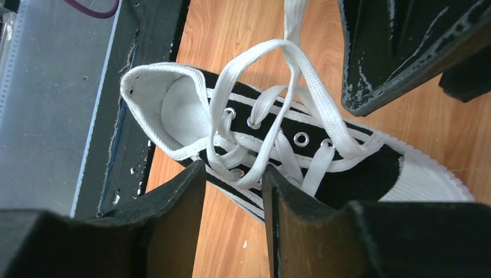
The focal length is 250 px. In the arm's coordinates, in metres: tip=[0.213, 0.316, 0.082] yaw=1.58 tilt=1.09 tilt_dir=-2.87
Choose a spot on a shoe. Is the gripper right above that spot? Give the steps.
Shoe: pixel (226, 124)
Spot straight below the gripper: (233, 167)
Error right in the picture ≈ 0.003 m
Error up in the picture ≈ 0.024 m
Picture right, in the arm's axes = (cos(yaw), sin(yaw)) = (cos(1.58), sin(1.58)) = (-0.009, 1.000)
Picture up, in the arm's axes = (-sin(yaw), cos(yaw)) = (-1.000, -0.009)
Move = error right × picture right + error up × picture up = 0.003 × (-0.009, 1.000) + 0.024 × (-1.000, -0.009) = (-0.024, 0.003) m
Target = tip + move = (0.213, 0.316) + (-0.024, 0.003) = (0.189, 0.319) m
Length of the move = √((-0.024)² + 0.003²) = 0.024 m
Lined up (within 0.02 m)? 0.024 ≥ 0.02, so no
